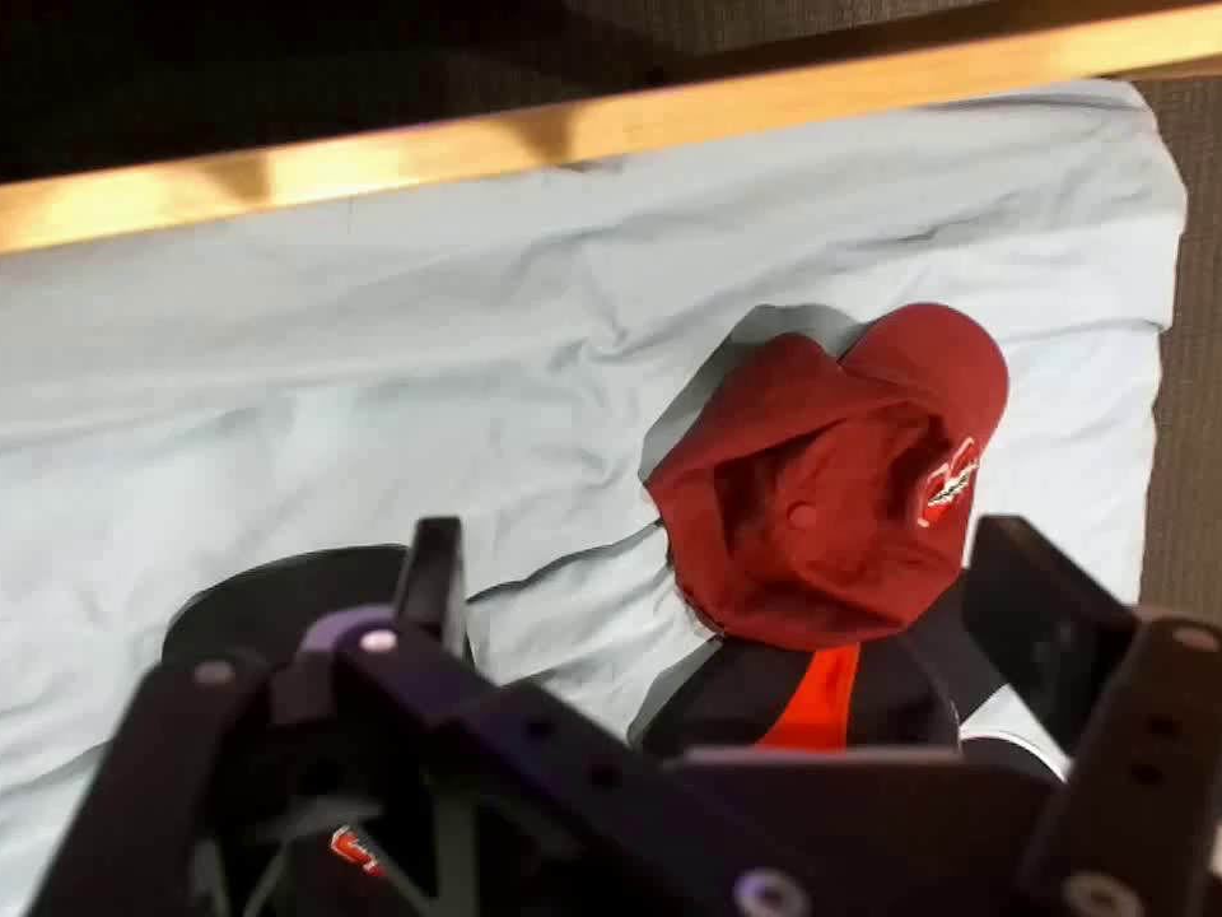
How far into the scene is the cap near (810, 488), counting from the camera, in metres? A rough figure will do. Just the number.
0.49

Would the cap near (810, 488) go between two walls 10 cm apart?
Nope

